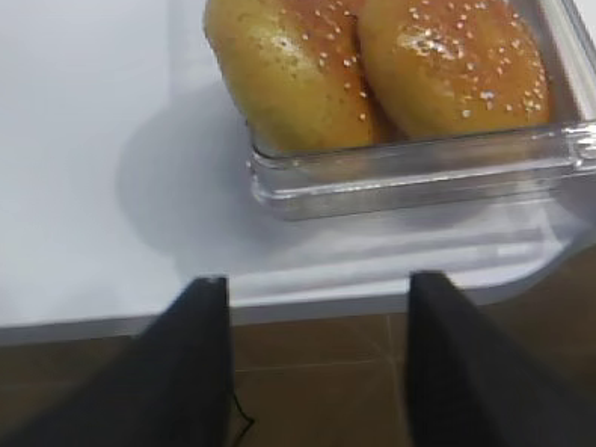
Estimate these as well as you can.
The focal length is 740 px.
Checking the spot at pixel [368, 434] against the spot at pixel [156, 94], the one with less depth is the spot at pixel [156, 94].
From the camera's viewpoint, the closer of the spot at pixel [539, 177] and the spot at pixel [141, 212] is the spot at pixel [539, 177].
Comparing the spot at pixel [308, 342] and the spot at pixel [335, 314], the smaller distance from the camera belongs to the spot at pixel [335, 314].
In camera coordinates, the spot at pixel [98, 204] has a depth of 304 millimetres.
